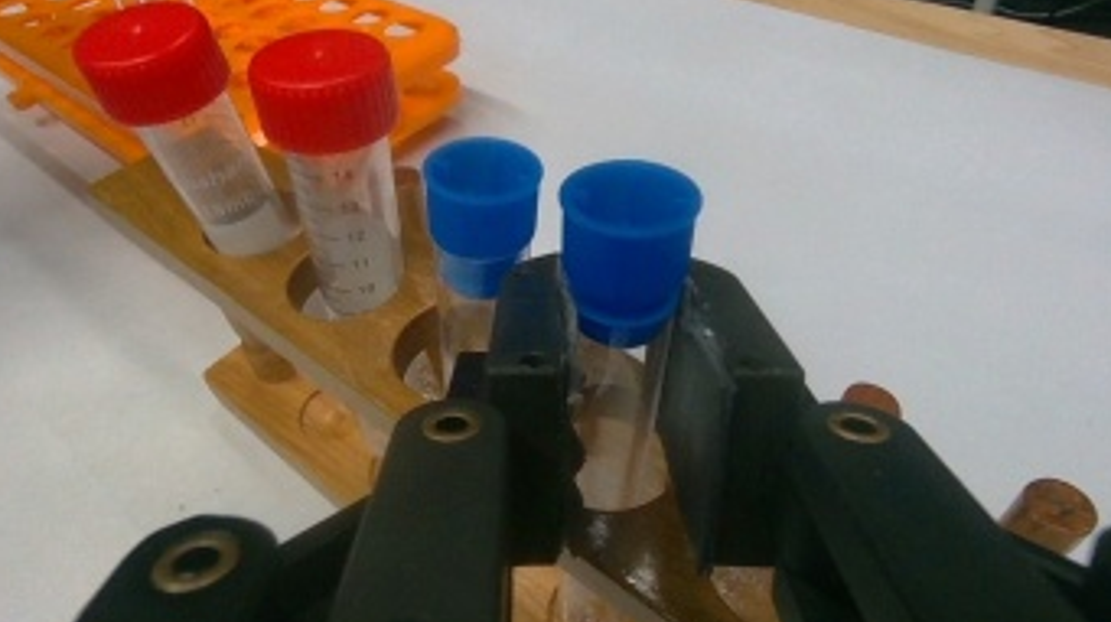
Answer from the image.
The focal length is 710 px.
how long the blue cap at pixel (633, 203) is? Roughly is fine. 2 cm
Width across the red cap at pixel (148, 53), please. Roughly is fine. 2 cm
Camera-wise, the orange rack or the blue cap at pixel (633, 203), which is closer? the blue cap
